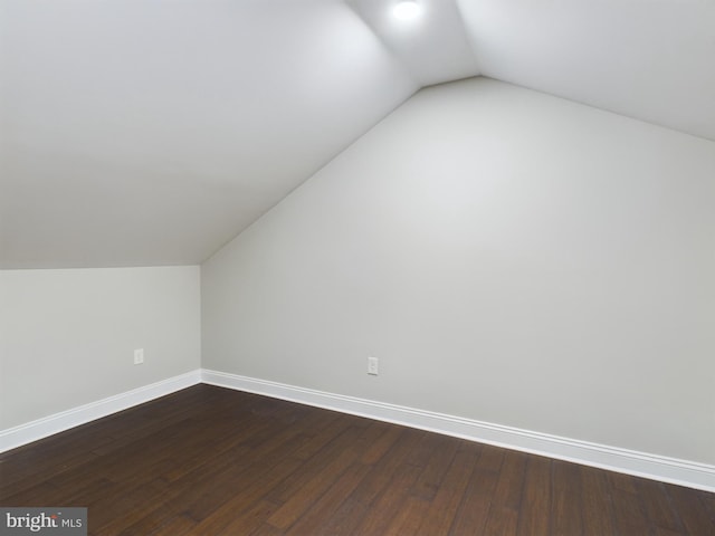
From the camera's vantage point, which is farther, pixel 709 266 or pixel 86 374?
pixel 86 374

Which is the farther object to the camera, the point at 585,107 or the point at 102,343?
the point at 102,343

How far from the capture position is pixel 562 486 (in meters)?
2.00

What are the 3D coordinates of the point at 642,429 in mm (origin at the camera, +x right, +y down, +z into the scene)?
(1562, 884, 2092)

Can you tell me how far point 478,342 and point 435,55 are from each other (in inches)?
68.5

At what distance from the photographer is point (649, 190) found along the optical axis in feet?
6.71

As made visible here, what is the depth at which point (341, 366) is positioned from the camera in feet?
9.55

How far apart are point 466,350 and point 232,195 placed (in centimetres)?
192

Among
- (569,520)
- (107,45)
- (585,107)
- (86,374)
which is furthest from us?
(86,374)

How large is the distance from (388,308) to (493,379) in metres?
0.82

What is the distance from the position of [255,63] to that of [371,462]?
217 cm

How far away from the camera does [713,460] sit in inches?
77.7

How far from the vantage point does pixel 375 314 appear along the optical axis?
2768 mm

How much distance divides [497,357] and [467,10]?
1894 mm

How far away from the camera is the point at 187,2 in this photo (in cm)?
133

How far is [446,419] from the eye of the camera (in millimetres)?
2555

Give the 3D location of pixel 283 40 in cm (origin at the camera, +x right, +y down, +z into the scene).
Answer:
(-33, -100, 168)

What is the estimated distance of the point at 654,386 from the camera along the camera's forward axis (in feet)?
6.79

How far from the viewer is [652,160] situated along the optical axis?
204 cm

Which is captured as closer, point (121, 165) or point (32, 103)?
point (32, 103)

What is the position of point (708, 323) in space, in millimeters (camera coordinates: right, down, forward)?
(1803, 284, 1961)

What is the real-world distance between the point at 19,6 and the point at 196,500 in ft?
6.70

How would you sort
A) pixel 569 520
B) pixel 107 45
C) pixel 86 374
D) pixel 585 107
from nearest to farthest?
pixel 107 45
pixel 569 520
pixel 585 107
pixel 86 374
